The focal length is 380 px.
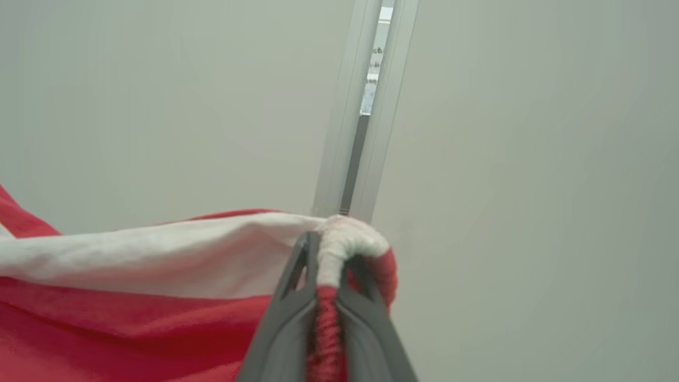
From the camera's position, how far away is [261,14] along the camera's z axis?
578mm

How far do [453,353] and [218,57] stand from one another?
1.776ft

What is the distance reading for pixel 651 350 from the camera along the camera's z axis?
1.397 feet

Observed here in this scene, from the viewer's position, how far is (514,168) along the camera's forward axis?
0.47 metres

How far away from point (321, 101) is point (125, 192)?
359 millimetres

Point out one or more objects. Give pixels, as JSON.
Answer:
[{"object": "cloth", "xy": [14, 366]}]

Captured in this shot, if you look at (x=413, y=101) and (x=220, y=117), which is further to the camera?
(x=220, y=117)

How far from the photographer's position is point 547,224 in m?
0.46

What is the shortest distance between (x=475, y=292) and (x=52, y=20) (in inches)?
33.58

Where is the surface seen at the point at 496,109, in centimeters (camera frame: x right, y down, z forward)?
(19.3, -10.0, 48.3)

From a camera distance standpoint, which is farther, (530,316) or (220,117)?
(220,117)

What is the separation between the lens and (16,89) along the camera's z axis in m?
0.67

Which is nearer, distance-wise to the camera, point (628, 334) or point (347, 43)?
point (628, 334)

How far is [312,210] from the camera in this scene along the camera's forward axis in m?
0.51

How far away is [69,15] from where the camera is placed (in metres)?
0.66

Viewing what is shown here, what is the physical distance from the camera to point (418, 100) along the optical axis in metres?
0.51

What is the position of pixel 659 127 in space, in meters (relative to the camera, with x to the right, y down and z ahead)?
(0.355, -0.070, 0.437)

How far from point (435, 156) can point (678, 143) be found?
0.26 metres
